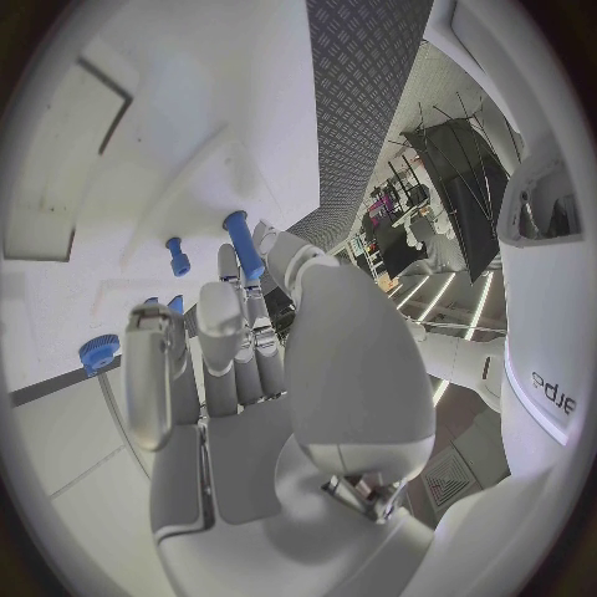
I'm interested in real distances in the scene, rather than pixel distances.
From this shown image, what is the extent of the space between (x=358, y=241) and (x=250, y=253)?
3166 millimetres

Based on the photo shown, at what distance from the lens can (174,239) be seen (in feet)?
0.33

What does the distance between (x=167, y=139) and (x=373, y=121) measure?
0.522 ft

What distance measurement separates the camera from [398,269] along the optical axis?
2393 millimetres

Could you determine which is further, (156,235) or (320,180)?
(320,180)

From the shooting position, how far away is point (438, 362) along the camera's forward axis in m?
0.30

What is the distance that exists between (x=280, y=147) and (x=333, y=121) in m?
0.05

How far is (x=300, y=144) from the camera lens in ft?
0.33

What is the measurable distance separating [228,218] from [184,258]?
0.04 m

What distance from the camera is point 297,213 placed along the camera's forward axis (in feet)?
0.64

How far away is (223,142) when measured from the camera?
2.68 inches

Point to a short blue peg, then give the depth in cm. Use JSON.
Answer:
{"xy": [178, 258], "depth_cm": 9.9}

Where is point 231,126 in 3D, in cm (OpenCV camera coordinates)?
(-3.0, -6.8, 6.3)

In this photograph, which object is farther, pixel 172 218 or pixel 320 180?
pixel 320 180

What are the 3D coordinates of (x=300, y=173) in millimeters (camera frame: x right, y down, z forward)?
(7, -87, 131)

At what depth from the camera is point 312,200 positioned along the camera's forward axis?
0.627ft

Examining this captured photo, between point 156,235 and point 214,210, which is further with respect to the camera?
point 214,210

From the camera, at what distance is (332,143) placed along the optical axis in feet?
0.39

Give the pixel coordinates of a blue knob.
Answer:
[98,352]
